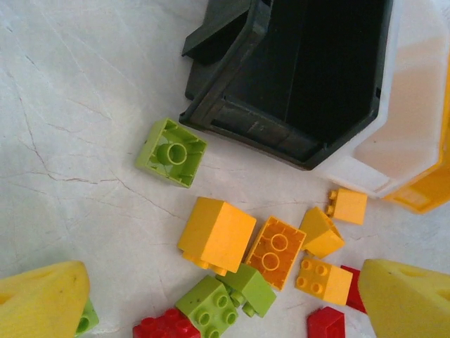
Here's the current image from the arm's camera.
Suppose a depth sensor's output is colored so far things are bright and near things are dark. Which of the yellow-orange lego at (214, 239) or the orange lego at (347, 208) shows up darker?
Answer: The yellow-orange lego
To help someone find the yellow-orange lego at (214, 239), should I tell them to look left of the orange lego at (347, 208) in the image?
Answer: Yes
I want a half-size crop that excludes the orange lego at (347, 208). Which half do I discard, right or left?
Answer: Right
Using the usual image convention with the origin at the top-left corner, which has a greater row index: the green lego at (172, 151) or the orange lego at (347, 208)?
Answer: The orange lego
